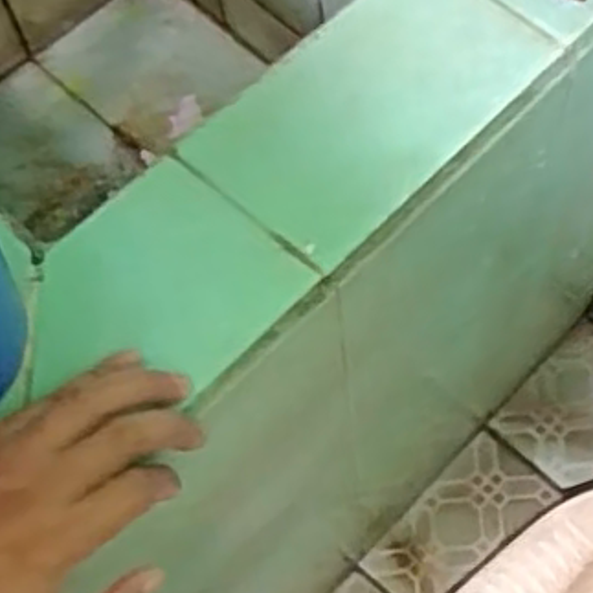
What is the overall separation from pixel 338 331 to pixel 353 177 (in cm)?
8.7

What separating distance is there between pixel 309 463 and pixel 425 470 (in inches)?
15.49

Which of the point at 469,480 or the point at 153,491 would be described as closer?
the point at 153,491

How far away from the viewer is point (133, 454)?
0.479 metres

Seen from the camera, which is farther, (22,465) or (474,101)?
(474,101)

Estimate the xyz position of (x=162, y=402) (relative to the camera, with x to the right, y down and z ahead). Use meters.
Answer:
(-0.062, 0.050, 0.504)

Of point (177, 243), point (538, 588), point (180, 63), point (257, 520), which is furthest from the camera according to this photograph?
point (180, 63)

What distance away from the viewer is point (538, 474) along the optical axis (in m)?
1.102

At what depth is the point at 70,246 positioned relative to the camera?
57.2cm

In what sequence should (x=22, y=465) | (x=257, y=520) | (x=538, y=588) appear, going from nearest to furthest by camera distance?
(x=22, y=465), (x=257, y=520), (x=538, y=588)

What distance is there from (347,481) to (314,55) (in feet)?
1.166

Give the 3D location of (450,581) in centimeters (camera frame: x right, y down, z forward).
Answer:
(16.1, 29.8, 107.2)

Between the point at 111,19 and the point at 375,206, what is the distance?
3.467ft

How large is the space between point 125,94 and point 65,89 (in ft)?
0.274

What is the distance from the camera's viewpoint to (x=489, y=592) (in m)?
1.053

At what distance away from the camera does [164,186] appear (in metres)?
0.580

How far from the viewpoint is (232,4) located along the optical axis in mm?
1495

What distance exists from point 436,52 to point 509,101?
5.2cm

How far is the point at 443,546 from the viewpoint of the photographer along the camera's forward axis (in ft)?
3.570

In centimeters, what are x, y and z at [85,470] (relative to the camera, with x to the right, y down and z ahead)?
(-9.0, 7.6, 47.1)

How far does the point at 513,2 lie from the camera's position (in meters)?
0.615

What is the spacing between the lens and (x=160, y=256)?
1.857 feet
